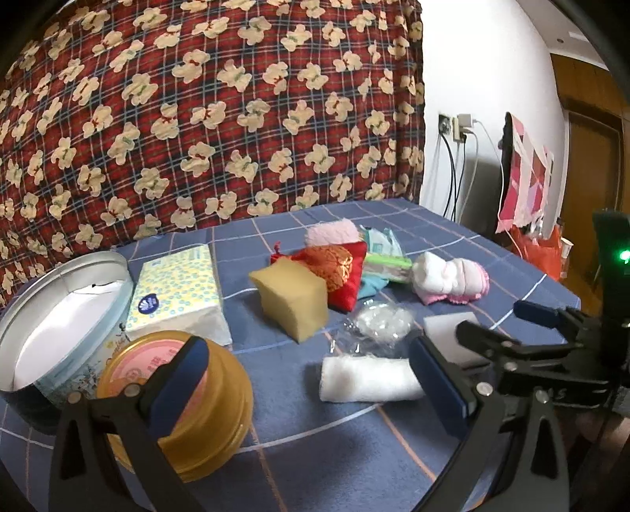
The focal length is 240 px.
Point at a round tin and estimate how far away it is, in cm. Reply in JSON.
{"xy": [213, 425], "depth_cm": 9.9}
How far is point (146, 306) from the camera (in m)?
0.175
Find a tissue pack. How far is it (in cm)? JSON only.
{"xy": [176, 295], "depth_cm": 18.7}
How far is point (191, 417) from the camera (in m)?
0.096
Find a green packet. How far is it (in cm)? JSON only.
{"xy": [388, 267], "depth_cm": 27.0}
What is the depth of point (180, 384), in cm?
7.7
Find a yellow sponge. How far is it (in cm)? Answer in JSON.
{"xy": [294, 297], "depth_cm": 18.9}
